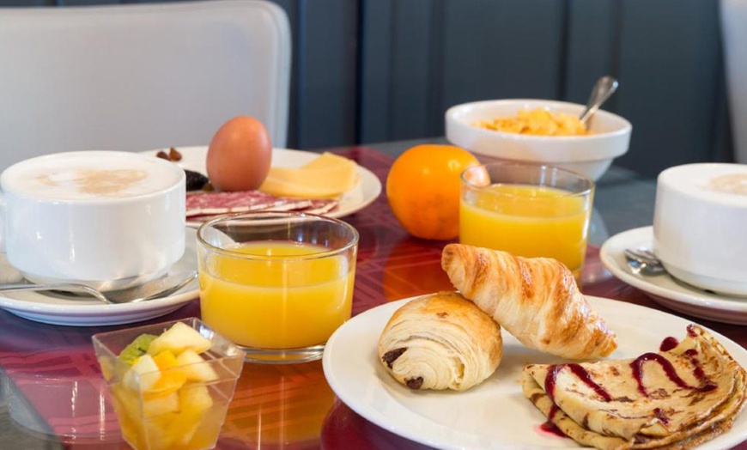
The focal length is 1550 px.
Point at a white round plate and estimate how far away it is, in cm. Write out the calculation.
Position in the image: (292, 161)
Edge pixels: (142, 152), (379, 191)
Size in the image = √((379 - 142)² + (191 - 152)²) = 240 px
Real size ≈ 17.8 cm
Depth = focal length × real size / size in the image = 1550 × 17.8 / 240 = 115.0 cm
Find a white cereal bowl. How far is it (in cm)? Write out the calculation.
Position in the image: (540, 147)
Edge pixels: (446, 124), (626, 147)
Size in the image = √((626 - 446)² + (147 - 124)²) = 181 px
Real size ≈ 13.4 cm
Depth = focal length × real size / size in the image = 1550 × 13.4 / 181 = 114.8 cm
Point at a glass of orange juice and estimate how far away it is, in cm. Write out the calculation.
Position in the image: (276, 281)
Edge pixels: (199, 269), (352, 293)
Size in the image = √((352 - 199)² + (293 - 269)²) = 155 px
Real size ≈ 8.4 cm
Depth = focal length × real size / size in the image = 1550 × 8.4 / 155 = 84.0 cm
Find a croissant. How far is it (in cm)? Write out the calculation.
Position in the image: (531, 301)
Edge pixels: (443, 251), (613, 349)
Size in the image = √((613 - 443)² + (349 - 251)²) = 196 px
Real size ≈ 10.4 cm
Depth = focal length × real size / size in the image = 1550 × 10.4 / 196 = 82.2 cm
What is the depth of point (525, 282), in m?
0.82
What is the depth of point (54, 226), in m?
0.86
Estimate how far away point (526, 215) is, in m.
0.98
